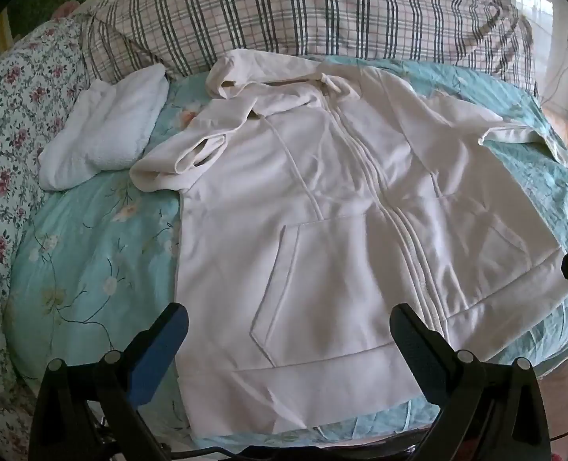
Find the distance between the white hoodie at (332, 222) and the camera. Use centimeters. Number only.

28.9

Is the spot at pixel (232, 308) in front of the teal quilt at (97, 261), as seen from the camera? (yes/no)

yes

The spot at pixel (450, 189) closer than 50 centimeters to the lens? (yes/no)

yes

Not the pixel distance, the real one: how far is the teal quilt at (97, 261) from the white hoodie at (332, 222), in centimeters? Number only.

35.2

